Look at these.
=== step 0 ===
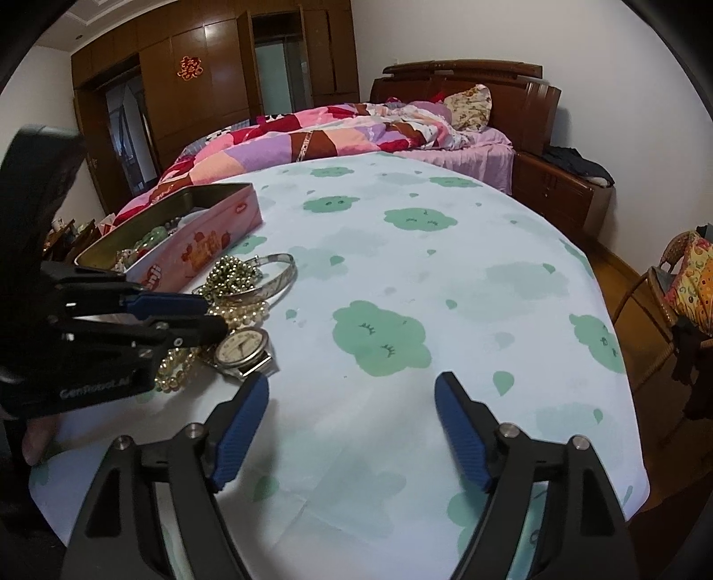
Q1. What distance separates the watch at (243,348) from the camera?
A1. About 0.141 meters.

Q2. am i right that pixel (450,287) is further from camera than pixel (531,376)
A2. Yep.

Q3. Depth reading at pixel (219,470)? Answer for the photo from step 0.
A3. About 0.062 meters.

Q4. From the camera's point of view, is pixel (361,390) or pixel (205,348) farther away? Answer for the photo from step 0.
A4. Pixel (205,348).

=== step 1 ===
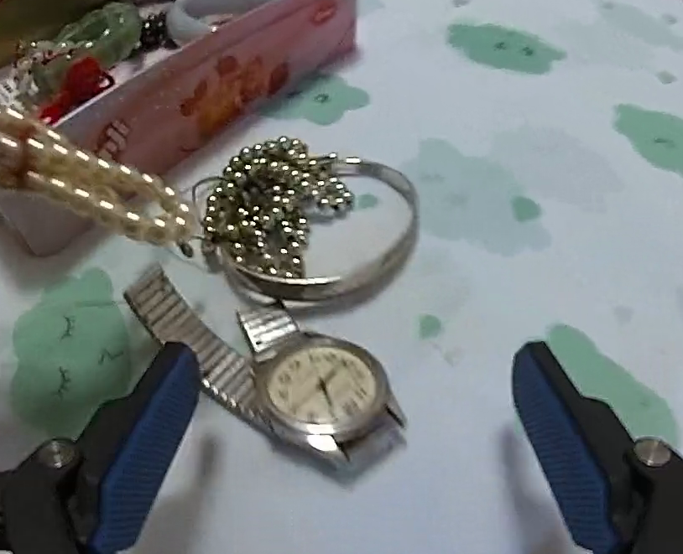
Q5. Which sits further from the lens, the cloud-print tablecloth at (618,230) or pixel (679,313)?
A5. The cloud-print tablecloth at (618,230).

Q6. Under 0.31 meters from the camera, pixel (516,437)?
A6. Yep.

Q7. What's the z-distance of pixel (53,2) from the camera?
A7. About 0.233 meters.

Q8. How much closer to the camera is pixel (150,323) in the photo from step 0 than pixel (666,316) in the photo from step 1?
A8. 0.037 meters.

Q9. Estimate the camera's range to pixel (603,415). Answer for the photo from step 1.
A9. About 0.085 meters.

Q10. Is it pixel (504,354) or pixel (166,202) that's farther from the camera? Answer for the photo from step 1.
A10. Pixel (504,354).

